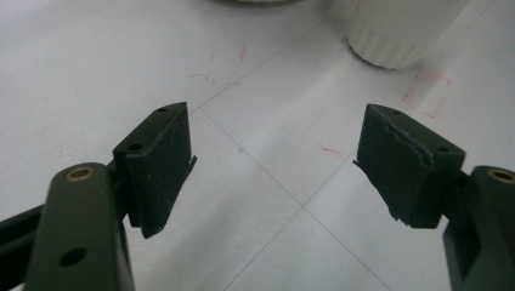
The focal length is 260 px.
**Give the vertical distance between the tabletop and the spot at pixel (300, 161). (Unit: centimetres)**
0 cm

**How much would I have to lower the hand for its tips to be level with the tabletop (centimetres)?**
5 cm

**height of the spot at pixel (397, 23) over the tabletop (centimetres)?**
4 cm

